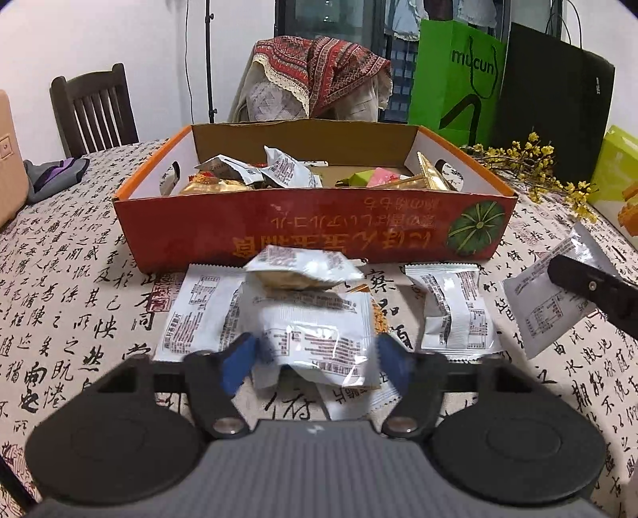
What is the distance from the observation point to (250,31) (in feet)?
4.223

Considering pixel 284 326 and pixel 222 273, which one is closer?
pixel 284 326

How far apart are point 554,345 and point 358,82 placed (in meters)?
1.070

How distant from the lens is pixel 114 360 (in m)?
0.156

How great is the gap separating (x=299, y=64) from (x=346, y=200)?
0.997 metres

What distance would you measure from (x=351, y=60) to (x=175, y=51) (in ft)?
3.622

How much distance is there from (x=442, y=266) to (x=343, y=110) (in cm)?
106.1

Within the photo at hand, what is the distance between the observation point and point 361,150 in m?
0.399

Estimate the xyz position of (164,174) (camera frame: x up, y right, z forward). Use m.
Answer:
(0.092, -0.154, 0.266)

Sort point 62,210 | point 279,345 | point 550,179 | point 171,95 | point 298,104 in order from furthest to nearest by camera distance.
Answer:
point 171,95 → point 298,104 → point 550,179 → point 62,210 → point 279,345

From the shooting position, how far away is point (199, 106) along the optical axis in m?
1.433

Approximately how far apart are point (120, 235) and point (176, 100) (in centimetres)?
159.2

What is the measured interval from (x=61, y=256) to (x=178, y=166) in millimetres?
172

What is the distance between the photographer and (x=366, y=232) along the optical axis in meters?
0.218

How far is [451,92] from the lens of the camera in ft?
1.426

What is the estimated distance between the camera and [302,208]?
0.648ft

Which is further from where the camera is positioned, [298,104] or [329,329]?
[298,104]

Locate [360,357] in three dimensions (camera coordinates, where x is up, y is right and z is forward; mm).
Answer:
(-45, 22, 142)

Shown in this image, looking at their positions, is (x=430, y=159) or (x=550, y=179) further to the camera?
(x=550, y=179)

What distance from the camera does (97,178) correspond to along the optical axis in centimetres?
39.3

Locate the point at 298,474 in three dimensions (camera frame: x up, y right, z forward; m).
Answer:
(-0.039, -0.003, 0.045)

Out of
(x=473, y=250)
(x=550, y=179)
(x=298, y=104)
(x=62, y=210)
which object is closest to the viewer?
(x=473, y=250)

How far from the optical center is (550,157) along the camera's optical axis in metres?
0.428
